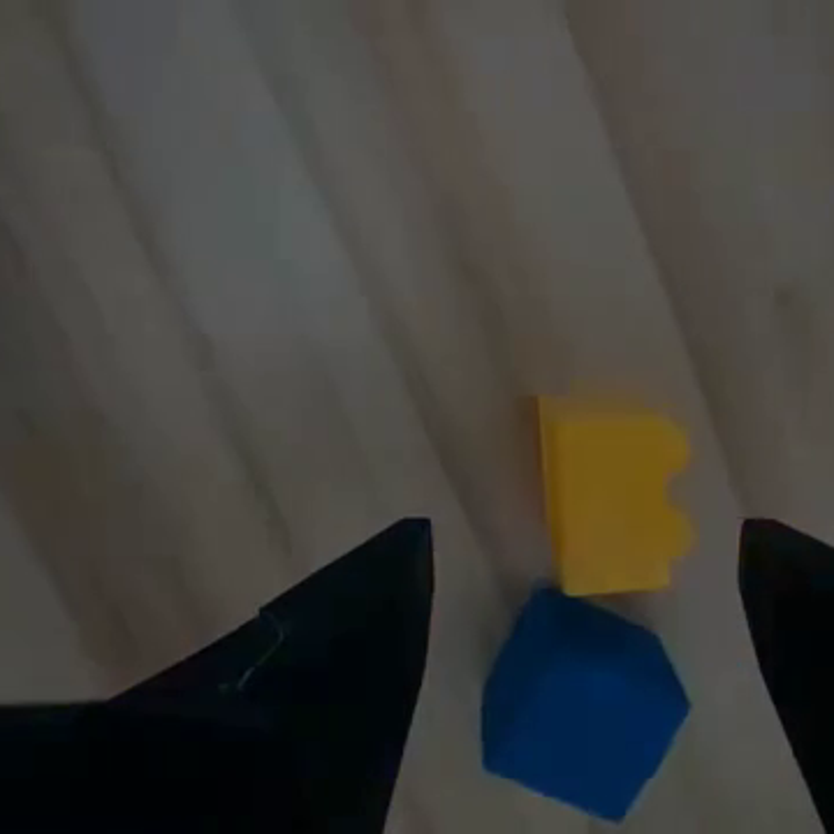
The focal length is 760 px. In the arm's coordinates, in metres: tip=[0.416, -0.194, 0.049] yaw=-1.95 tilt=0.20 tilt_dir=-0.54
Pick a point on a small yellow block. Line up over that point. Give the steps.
Small yellow block: pixel (615, 450)
Where the gripper would land: (579, 506)
Gap right in the picture: about 0.007 m
Gap up in the picture: about 0.010 m
Picture right, in the arm's axes = (cos(yaw), sin(yaw)) = (cos(-1.95), sin(-1.95)) = (-0.370, -0.929)
Picture up, in the arm's axes = (-sin(yaw), cos(yaw)) = (0.929, -0.370)
Move = gap right * picture right + gap up * picture up = 0.007 * (-0.370, -0.929) + 0.010 * (0.929, -0.370) = (0.007, -0.010) m
Goal = tip + move = (0.416, -0.194) + (0.007, -0.010) = (0.423, -0.204) m
Distance to move = sqrt(0.007^2 + (-0.010)^2) = 0.012 m
Lined up to begin with (within 0.02 m)? 0.012 < 0.02, so yes
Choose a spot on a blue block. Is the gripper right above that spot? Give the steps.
Blue block: pixel (584, 693)
Where the gripper would land: (579, 506)
Gap right in the picture: about 0.001 m
Gap up in the picture: about -0.036 m
Picture right, in the arm's axes = (cos(yaw), sin(yaw)) = (cos(-1.95), sin(-1.95)) = (-0.370, -0.929)
Picture up, in the arm's axes = (-sin(yaw), cos(yaw)) = (0.929, -0.370)
Move = gap right * picture right + gap up * picture up = 0.001 * (-0.370, -0.929) + (-0.036) * (0.929, -0.370) = (-0.034, 0.012) m
Goal = tip + move = (0.416, -0.194) + (-0.034, 0.012) = (0.382, -0.182) m
Distance to move = sqrt((-0.034)^2 + 0.012^2) = 0.036 m
Lined up (within 0.02 m)? 0.036 >= 0.02, so no
